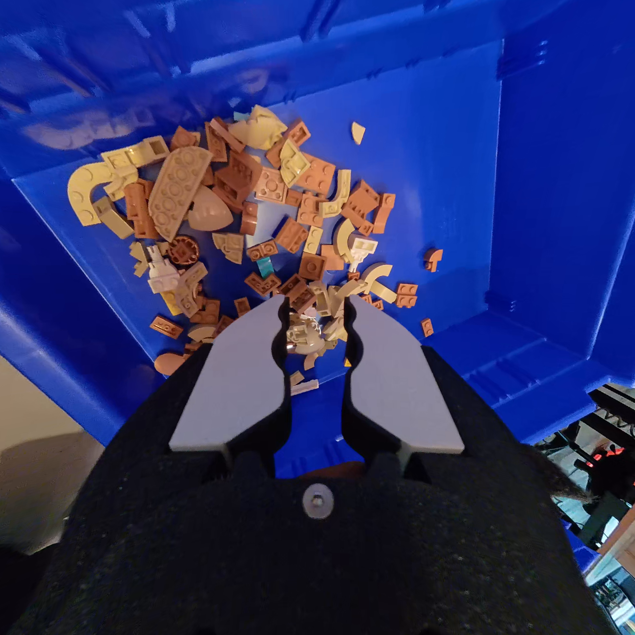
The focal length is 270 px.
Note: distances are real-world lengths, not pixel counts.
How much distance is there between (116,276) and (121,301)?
14 mm

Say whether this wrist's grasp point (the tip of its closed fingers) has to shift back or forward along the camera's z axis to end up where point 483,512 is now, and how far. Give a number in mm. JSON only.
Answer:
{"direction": "back", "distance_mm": 92}

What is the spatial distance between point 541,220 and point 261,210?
7.00 inches

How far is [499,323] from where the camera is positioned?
0.736ft

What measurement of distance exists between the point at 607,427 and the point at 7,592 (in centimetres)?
228.6

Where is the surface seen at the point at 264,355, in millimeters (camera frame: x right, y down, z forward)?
(-17, 13, 88)

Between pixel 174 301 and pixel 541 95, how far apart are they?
0.236m

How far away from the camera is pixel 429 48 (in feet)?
0.425

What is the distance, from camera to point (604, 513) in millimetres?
1510

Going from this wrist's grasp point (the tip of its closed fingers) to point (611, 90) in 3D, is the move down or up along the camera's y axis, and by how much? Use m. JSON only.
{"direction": "up", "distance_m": 0.096}

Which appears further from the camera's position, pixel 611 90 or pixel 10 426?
pixel 10 426

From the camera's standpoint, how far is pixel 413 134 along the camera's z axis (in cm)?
15.8

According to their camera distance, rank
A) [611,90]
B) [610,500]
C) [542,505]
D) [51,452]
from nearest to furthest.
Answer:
[542,505], [611,90], [51,452], [610,500]

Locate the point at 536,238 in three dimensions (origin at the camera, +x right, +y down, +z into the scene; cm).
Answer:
(14.7, -5.3, 18.0)

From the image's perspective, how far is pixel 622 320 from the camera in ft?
0.513

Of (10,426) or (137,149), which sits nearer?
(137,149)

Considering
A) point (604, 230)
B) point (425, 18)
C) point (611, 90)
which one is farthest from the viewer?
point (604, 230)

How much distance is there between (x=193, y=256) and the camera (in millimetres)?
146

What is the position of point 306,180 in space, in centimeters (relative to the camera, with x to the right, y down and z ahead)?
(-0.6, -7.5, 14.6)

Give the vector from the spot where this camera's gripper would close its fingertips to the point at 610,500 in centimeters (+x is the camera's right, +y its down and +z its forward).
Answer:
(160.2, 101.3, 131.3)

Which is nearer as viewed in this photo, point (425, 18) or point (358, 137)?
point (425, 18)

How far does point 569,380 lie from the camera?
6.83 inches

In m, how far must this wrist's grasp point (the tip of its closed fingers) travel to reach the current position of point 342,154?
0.085

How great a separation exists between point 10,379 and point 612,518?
8.275 ft

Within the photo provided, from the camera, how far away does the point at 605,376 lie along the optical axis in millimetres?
169

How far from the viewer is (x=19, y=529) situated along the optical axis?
19.5 centimetres

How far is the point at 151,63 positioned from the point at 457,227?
0.192 m
